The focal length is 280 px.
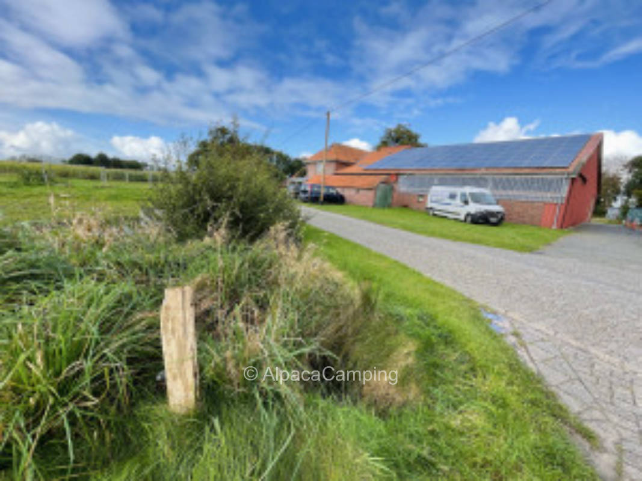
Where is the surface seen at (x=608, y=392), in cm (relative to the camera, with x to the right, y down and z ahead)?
(254, 135, 243)

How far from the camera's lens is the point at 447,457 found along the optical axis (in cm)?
168

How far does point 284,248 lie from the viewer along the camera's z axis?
11.1ft

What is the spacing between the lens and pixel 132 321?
182cm

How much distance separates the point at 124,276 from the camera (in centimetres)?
252

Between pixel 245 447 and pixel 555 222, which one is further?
pixel 555 222

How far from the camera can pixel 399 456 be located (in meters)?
1.62

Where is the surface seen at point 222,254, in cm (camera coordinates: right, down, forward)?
(-109, 15, 303)

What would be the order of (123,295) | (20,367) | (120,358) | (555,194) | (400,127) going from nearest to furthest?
(20,367), (120,358), (123,295), (555,194), (400,127)

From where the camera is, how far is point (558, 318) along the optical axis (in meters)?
3.87

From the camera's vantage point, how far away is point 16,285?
1907 mm

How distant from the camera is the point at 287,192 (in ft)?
21.5

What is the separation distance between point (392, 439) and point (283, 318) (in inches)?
42.7

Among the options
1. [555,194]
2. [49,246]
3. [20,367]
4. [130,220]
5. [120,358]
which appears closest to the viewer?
[20,367]

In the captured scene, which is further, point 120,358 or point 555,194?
point 555,194

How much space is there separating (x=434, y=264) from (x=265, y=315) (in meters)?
5.30

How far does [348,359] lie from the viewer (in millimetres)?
2514

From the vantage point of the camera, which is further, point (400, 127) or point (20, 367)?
point (400, 127)

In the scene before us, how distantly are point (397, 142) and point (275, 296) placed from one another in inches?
2156

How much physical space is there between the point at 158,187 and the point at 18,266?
9.95 feet

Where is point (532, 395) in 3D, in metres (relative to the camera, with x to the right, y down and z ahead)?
(1.71, 1.26, 2.22)

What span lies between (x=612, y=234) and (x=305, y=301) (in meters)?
23.5

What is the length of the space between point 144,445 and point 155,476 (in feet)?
0.68
